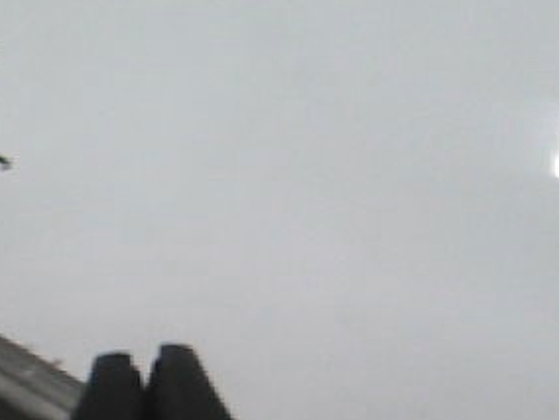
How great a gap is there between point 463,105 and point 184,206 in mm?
100

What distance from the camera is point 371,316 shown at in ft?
1.008

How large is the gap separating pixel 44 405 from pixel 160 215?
76 millimetres

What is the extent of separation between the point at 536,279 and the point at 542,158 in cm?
3.8

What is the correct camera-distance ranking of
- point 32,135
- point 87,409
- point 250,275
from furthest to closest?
point 32,135, point 250,275, point 87,409

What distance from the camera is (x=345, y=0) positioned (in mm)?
348

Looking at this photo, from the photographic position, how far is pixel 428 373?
0.297 m

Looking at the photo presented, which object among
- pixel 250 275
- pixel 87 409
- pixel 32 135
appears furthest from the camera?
pixel 32 135

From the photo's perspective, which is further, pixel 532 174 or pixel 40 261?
pixel 40 261

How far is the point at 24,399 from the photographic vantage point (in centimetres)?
32.0

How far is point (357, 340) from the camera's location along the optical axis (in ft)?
1.002

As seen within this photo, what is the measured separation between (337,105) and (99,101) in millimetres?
95

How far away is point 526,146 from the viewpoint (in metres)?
0.312

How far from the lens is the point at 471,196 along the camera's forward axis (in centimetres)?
31.2

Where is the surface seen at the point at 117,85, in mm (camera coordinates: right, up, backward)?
(-63, 48, -368)

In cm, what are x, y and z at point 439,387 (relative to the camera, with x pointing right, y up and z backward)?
(4.6, -5.1, -29.4)

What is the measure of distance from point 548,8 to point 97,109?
0.536ft

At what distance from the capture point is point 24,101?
0.378 meters

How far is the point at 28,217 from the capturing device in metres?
0.356

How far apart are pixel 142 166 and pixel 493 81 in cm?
12.4

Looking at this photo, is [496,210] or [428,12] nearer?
[496,210]

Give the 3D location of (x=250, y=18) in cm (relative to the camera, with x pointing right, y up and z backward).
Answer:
(-1.1, 7.1, -35.9)
